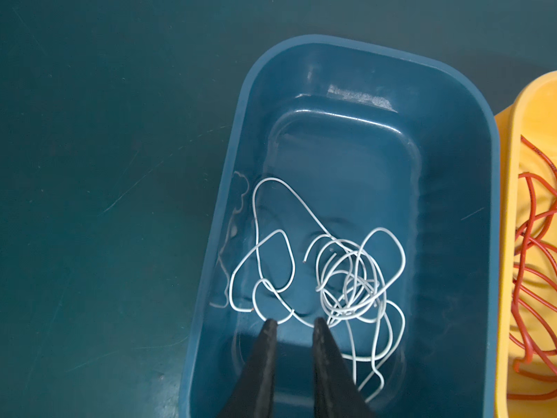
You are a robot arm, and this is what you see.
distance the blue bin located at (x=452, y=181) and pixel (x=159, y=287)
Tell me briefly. 233 mm or so.
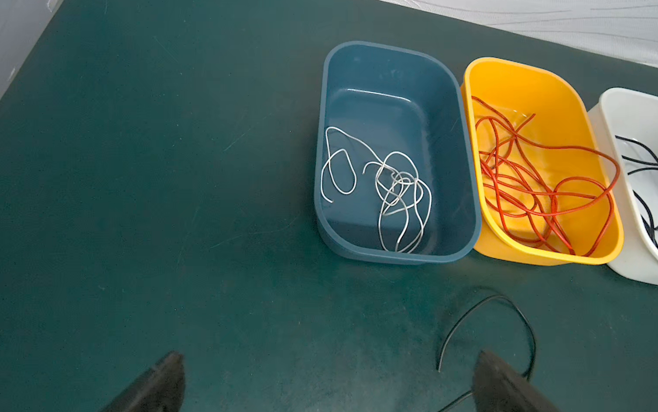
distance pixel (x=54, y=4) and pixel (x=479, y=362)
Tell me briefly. 583 mm or so.
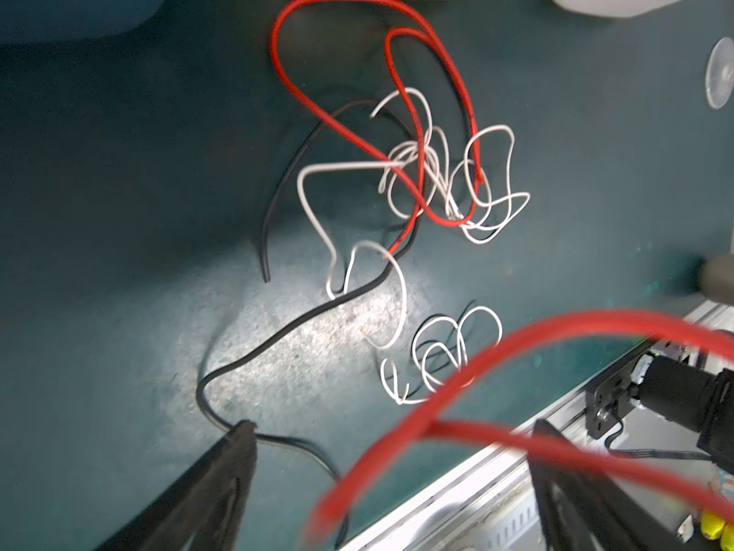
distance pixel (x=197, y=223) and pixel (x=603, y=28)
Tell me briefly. 335 mm or so.
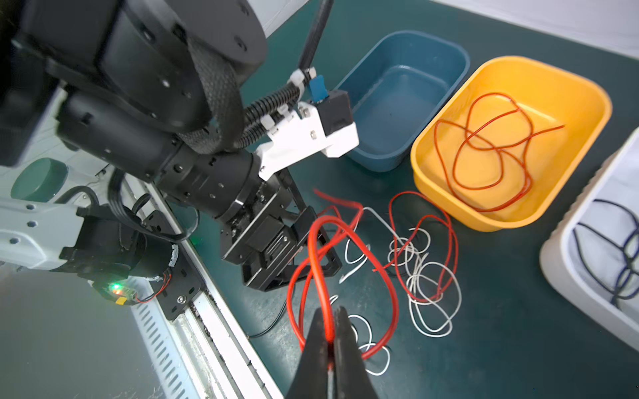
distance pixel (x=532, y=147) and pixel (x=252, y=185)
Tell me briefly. 408 mm or so.
